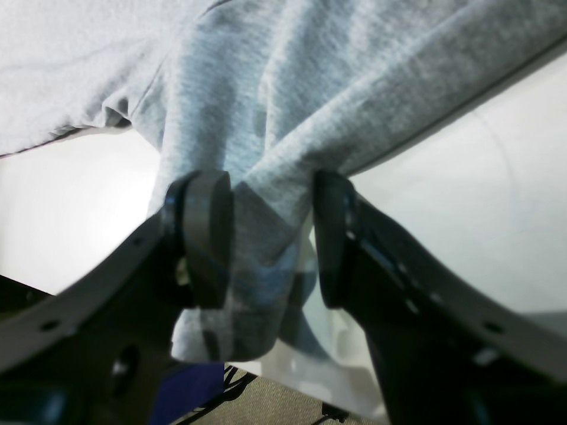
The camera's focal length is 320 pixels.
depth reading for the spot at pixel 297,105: 113 mm
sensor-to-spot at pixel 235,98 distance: 128 mm
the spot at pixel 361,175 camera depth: 107 mm
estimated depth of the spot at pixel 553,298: 84 mm
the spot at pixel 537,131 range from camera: 85 mm
